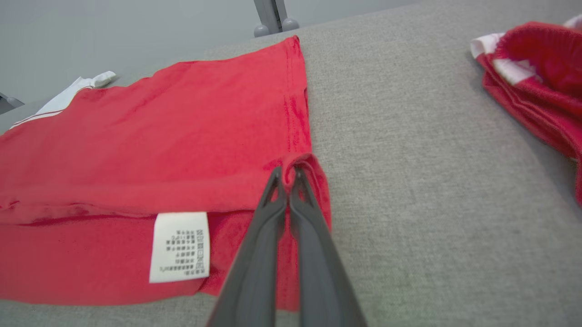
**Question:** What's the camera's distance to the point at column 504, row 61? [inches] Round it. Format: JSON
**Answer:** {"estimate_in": 5}

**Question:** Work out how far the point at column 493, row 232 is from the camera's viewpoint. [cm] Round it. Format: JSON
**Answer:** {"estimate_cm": 11}

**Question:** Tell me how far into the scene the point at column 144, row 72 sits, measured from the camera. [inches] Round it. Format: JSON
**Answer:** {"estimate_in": 11}

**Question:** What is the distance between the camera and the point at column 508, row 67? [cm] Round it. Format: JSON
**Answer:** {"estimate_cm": 13}

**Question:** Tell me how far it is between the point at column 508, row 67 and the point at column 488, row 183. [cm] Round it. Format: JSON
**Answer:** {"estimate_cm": 7}

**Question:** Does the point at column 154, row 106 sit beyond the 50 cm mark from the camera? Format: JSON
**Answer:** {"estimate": false}

